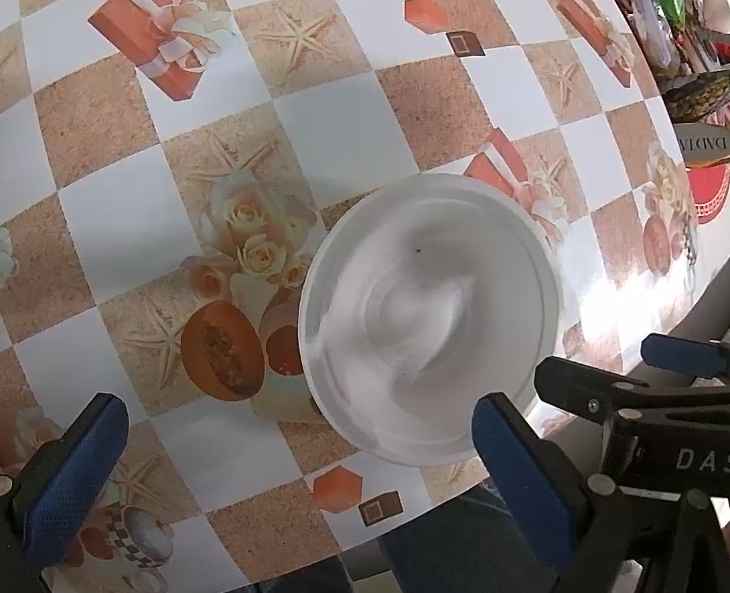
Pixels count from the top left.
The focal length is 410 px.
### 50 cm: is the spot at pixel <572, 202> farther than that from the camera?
no

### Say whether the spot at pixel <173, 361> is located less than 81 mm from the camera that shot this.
no

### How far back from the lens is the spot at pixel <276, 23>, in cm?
19.3

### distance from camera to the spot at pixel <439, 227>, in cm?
19.3

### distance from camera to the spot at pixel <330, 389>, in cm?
16.6

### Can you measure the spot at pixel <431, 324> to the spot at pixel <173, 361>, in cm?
13.4

